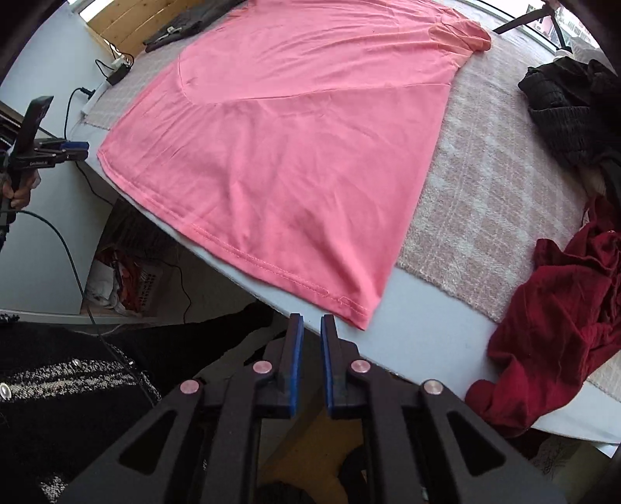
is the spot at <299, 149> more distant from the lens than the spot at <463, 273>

Yep.

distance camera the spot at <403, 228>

14.7 cm.

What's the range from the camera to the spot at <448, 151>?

15.1 cm.

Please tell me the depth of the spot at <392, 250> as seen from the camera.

14.5 cm.

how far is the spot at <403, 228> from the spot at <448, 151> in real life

8.0 cm.

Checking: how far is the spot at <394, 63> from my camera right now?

16.3 cm.

